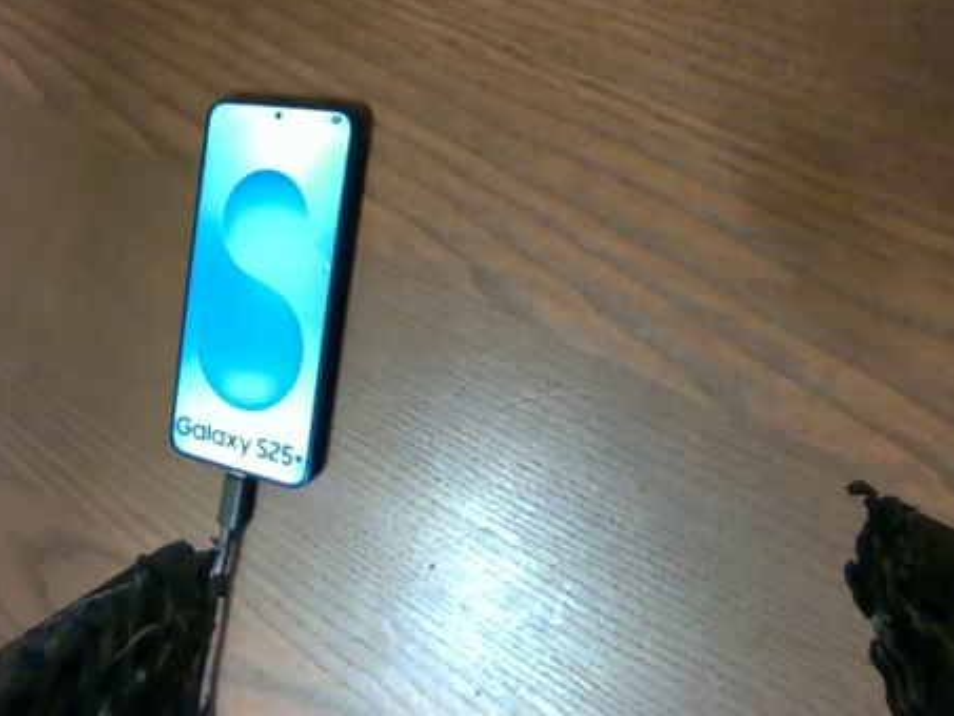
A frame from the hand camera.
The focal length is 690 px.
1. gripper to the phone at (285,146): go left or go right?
Left.
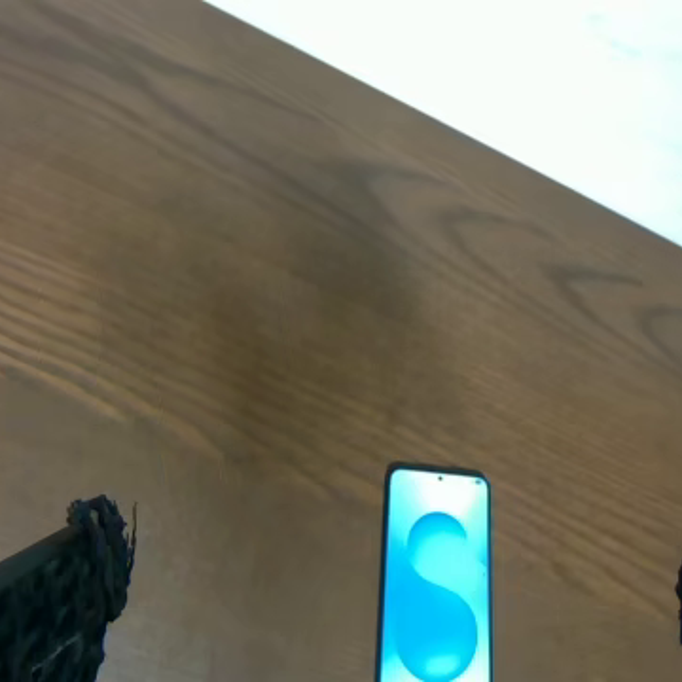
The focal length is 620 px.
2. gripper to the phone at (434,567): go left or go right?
Right.
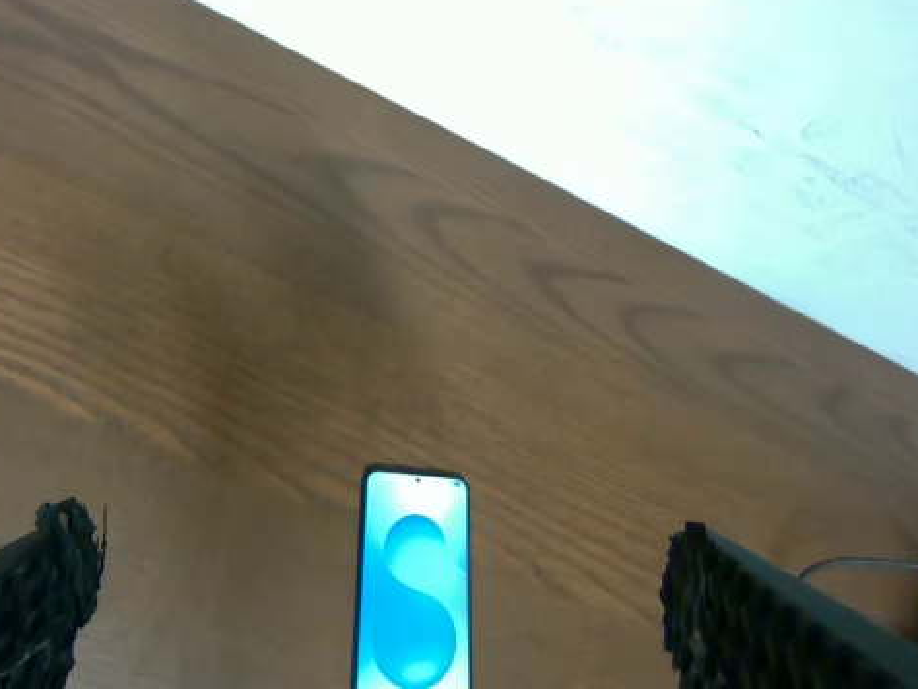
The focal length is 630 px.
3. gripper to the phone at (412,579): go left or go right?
Right.
